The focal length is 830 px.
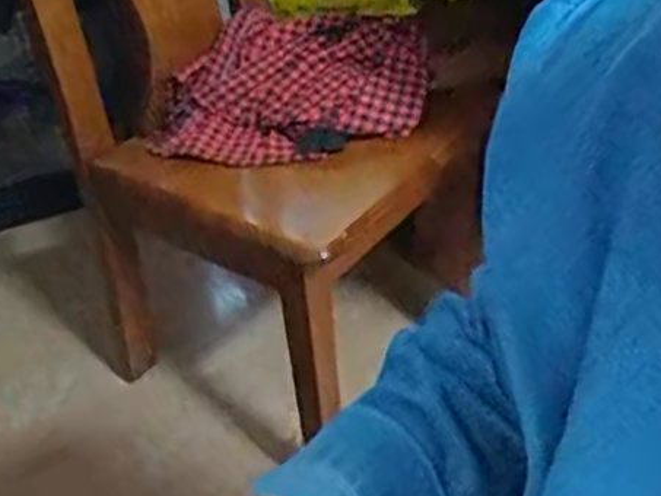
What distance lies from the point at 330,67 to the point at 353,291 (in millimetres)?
309

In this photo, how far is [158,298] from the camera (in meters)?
1.412

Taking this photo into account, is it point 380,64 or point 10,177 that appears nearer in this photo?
point 380,64

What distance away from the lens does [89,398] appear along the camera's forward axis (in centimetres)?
133.6

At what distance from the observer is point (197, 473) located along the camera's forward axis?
50.23 inches

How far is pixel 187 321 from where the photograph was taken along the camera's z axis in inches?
56.50

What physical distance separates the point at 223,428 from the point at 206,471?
0.075 m

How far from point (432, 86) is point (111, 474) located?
73.3 cm

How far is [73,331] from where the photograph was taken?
4.580ft

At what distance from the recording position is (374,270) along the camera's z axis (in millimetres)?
1094

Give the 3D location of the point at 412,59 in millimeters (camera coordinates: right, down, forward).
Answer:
(109, -253, 1107)

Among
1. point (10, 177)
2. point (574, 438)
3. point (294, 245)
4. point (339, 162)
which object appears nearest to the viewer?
point (574, 438)

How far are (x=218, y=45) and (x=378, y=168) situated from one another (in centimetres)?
32.7

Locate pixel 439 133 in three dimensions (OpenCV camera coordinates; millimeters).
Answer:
(139, -146, 1055)

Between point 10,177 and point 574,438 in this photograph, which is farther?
point 10,177

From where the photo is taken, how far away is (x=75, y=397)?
1.325 metres

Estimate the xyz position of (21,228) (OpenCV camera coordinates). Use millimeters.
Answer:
(-633, -41, 1701)

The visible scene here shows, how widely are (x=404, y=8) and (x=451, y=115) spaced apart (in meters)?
0.353

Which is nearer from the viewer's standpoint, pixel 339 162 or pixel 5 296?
pixel 339 162

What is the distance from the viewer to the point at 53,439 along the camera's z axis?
4.184 ft

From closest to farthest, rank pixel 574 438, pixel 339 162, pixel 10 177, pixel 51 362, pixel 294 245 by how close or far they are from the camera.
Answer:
1. pixel 574 438
2. pixel 294 245
3. pixel 339 162
4. pixel 51 362
5. pixel 10 177

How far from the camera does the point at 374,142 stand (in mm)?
1070

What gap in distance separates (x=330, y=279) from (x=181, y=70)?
0.362 meters
